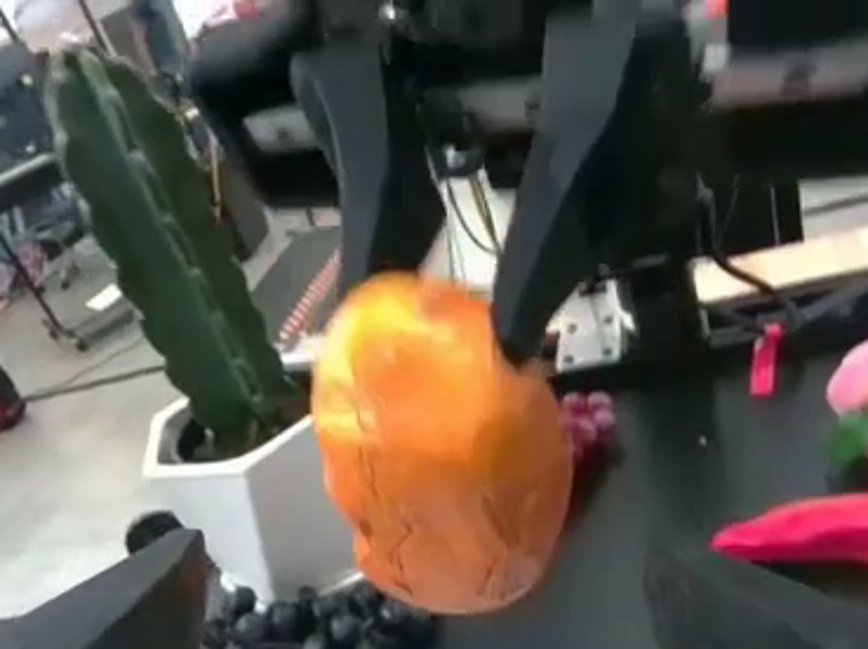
Check the distance from my fingertips to the green leaf at <862, 426>. (Unit: centimetres) Leave out the unit. Answer: 40.6
